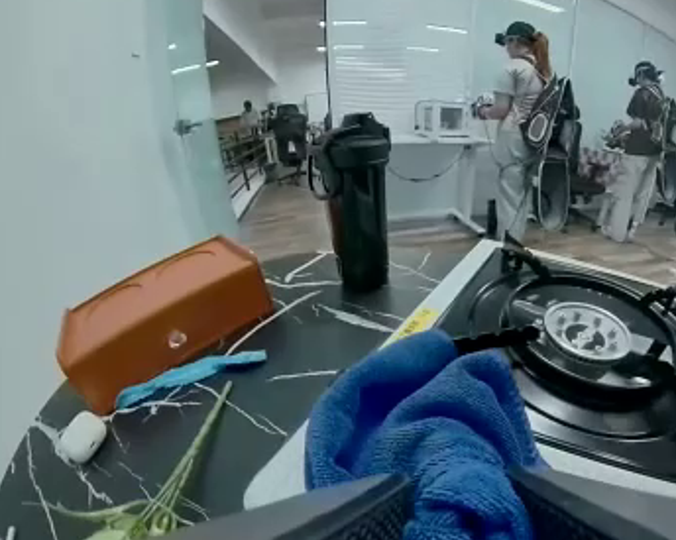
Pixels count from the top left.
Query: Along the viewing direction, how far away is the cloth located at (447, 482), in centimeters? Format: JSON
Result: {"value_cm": 7.8}
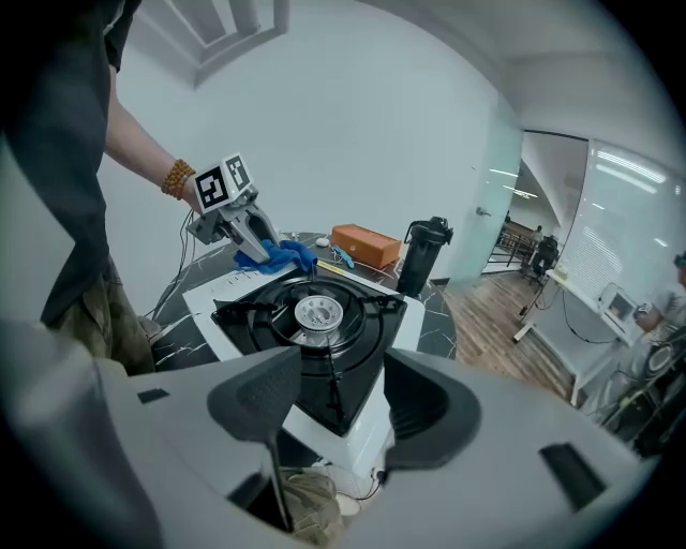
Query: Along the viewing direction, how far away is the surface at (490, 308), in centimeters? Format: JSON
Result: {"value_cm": 160.5}
